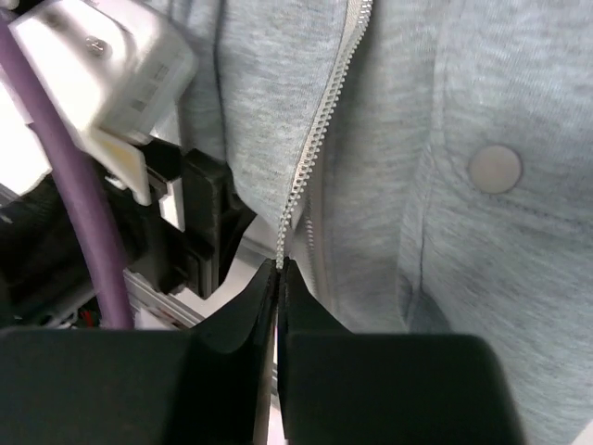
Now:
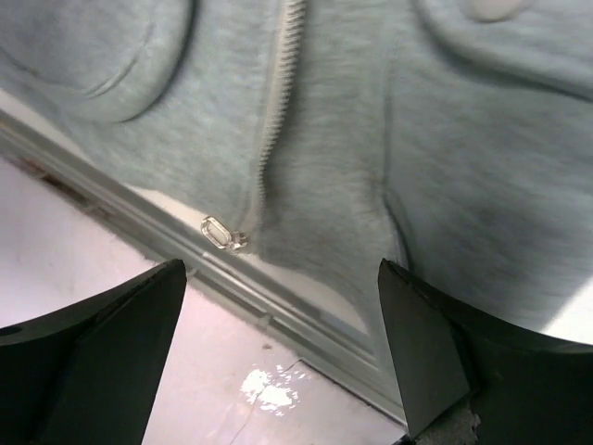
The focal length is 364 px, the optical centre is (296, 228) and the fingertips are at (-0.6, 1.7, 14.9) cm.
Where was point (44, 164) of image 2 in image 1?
[172, 312]
